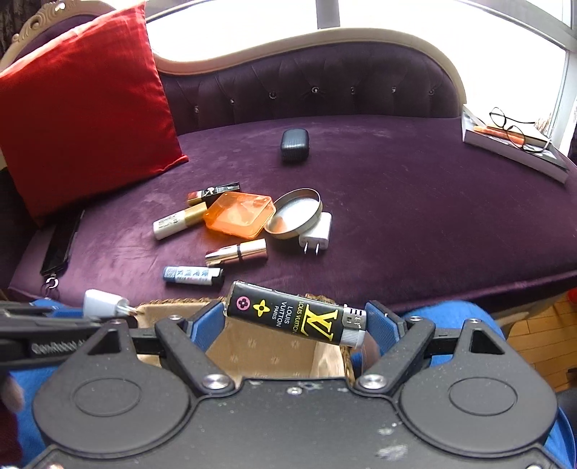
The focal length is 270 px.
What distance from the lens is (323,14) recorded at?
0.551m

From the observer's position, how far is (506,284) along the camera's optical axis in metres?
0.247

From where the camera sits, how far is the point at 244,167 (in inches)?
16.92

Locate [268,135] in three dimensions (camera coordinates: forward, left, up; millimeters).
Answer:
(504, 54, 204)

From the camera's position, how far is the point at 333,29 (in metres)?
0.462

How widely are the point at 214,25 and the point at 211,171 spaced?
56.1cm

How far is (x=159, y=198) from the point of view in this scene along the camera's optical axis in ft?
1.312

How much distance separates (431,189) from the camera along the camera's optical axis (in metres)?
0.349

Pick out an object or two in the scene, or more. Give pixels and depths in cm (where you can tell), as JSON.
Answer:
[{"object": "purple velvet sofa", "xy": [414, 188], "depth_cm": 35.3}, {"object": "black lighter", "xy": [294, 318], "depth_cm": 12.6}, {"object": "bright window", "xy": [414, 14]}, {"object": "book", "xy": [515, 152], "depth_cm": 37.1}, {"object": "red cushion", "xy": [83, 108], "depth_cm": 32.7}]

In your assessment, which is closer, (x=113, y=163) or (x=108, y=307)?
(x=108, y=307)

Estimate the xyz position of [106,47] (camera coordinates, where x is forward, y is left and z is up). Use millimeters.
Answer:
(301, 344, 345)

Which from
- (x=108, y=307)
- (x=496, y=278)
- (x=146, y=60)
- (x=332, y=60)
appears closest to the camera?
(x=108, y=307)

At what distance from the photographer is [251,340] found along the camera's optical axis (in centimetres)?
26.0

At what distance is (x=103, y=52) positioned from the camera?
301 mm

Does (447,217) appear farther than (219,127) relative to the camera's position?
No

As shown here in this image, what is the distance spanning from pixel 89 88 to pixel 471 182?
2.204 ft

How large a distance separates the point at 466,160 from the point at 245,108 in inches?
19.28

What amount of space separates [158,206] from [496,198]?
1.730ft
